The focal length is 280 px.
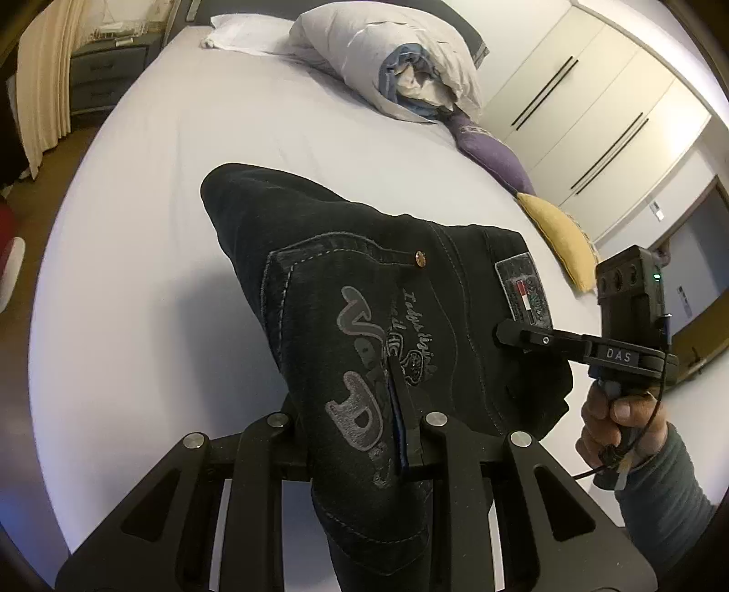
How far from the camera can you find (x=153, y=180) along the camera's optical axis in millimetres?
236

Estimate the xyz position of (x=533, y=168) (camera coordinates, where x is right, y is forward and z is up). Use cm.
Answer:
(176.2, 223.9, 127.8)

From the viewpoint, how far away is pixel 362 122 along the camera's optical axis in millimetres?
582

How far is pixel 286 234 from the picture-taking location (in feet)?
0.342

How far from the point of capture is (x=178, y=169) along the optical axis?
0.856 feet

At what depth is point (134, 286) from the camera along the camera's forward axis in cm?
17.6

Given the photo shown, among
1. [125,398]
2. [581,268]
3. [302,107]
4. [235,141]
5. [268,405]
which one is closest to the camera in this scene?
[125,398]

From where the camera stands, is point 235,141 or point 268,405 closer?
point 268,405

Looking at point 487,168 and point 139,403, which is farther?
point 487,168

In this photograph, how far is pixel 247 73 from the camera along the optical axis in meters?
0.522

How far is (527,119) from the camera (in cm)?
206.0

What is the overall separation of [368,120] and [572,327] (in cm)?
75.6

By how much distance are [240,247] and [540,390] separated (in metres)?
0.221

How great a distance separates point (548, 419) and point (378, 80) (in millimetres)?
799

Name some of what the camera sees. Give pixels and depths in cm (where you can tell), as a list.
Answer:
- yellow cushion (560, 237): 83.2 cm
- purple cushion (488, 145): 87.4 cm
- nightstand (100, 78)
- white bed (150, 237): 20.4 cm

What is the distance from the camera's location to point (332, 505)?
6.5 centimetres

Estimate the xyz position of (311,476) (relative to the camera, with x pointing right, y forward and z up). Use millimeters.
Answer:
(-13, 69, -52)

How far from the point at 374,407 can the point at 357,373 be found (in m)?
0.012
